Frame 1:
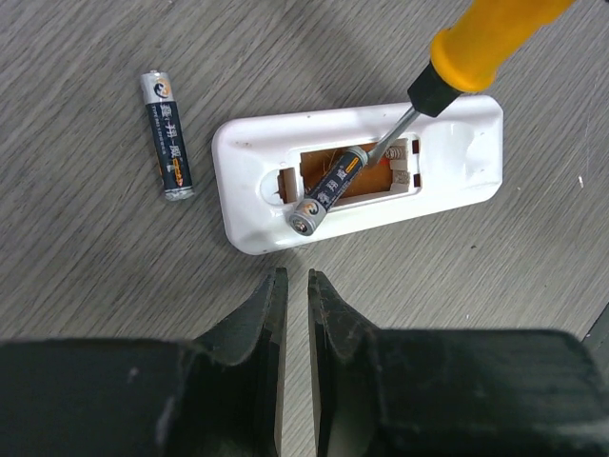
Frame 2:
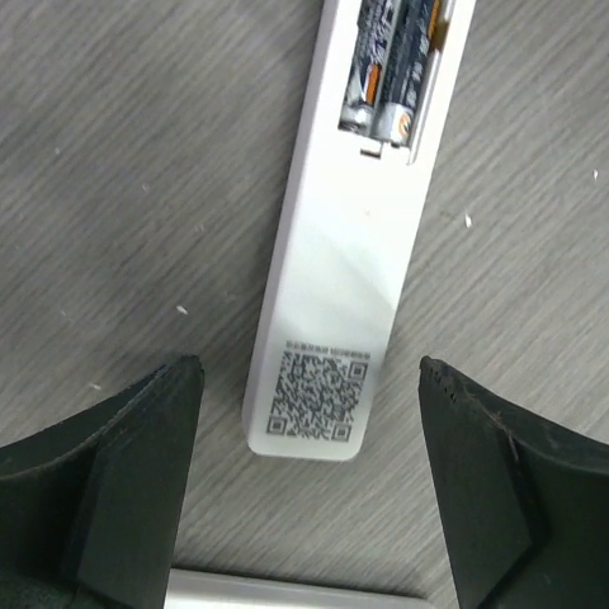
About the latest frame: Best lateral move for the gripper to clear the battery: left.
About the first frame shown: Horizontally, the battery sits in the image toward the left.
